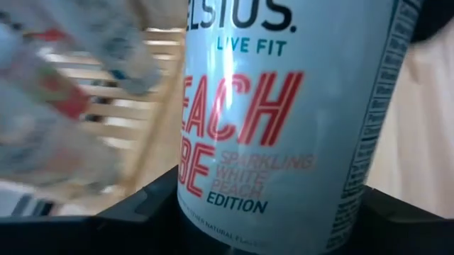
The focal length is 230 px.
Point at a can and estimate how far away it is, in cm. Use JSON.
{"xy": [294, 60], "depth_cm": 5.0}
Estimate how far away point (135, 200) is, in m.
0.066
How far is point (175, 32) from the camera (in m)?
0.331
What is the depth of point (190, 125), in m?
0.063
